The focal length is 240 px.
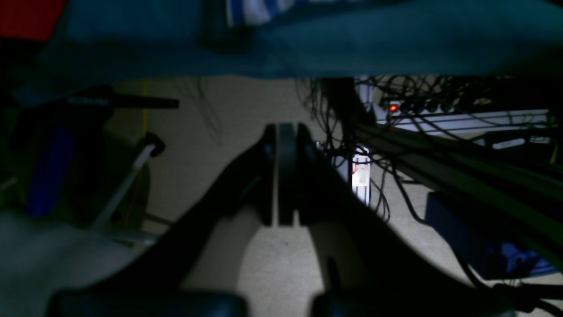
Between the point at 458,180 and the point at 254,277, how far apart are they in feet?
3.175

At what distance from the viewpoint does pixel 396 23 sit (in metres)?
0.110

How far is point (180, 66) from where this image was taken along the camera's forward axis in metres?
0.143

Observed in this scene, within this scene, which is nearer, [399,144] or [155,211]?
[399,144]

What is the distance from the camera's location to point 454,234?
0.259 m

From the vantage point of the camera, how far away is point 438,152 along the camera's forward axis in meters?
0.317

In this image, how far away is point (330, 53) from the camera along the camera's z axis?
0.407ft

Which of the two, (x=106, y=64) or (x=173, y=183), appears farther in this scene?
(x=173, y=183)

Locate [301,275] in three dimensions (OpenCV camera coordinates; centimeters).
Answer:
(6.8, 49.1, 102.4)

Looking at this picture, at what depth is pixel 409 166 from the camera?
0.395m

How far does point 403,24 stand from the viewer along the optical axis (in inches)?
4.33

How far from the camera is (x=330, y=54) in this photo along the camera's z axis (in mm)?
125

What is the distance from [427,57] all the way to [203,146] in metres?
0.898

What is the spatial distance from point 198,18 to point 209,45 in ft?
0.040

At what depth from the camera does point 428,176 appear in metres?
0.339

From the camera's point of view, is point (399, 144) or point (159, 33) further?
point (399, 144)

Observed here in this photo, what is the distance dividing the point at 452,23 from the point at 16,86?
249 mm

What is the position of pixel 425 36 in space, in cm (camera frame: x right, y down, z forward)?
(6.7, -5.9, 11.3)

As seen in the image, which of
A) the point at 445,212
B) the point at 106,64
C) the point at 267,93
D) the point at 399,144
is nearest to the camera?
the point at 106,64

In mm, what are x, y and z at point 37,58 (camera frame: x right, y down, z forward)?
(-140, -58, 131)

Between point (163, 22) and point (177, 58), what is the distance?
0.78 inches

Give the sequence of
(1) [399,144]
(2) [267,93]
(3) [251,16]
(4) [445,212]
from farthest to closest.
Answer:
(2) [267,93]
(1) [399,144]
(4) [445,212]
(3) [251,16]

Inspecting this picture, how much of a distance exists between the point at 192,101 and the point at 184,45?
843 mm
